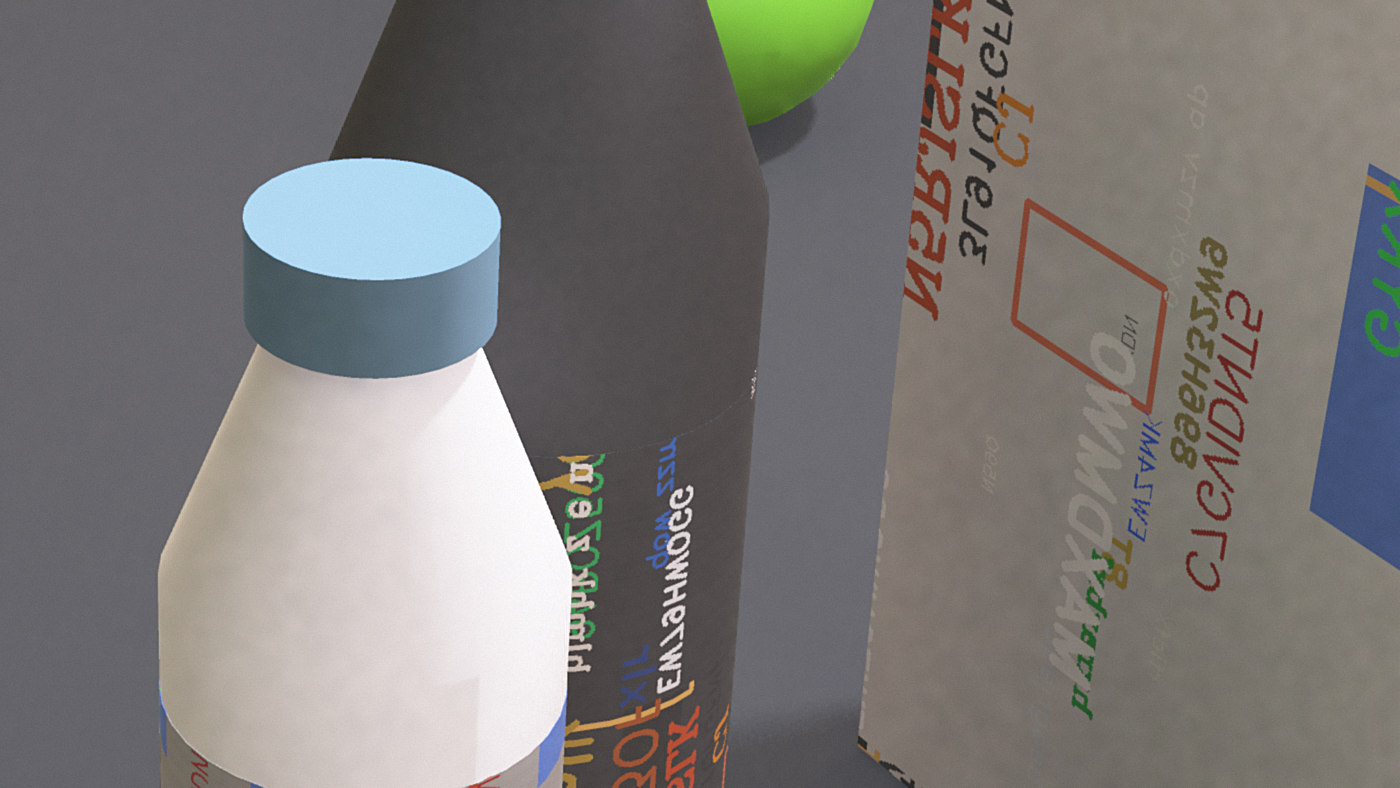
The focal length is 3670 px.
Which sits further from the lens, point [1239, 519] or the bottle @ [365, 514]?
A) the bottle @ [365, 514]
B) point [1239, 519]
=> B) point [1239, 519]
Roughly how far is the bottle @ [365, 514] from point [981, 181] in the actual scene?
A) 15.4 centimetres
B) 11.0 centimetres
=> A) 15.4 centimetres
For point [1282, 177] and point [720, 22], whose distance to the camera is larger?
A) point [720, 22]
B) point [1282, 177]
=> A) point [720, 22]
